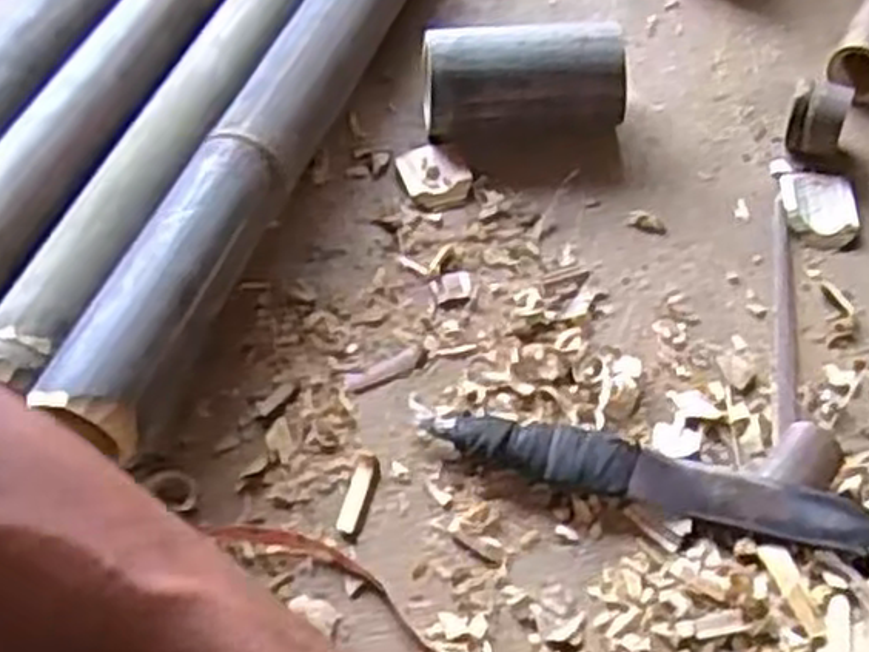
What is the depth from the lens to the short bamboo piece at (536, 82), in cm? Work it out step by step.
Edge pixels: (424, 86), (626, 76)
Actual size across the view ≈ 14.9 cm
Apparent size = √((626 - 424)² + (86 - 76)²) = 202 px
Focal length ≈ 1070 px
Distance from the camera = focal length · actual size / apparent size = 1070 · 14.9 / 202 = 78.9 cm
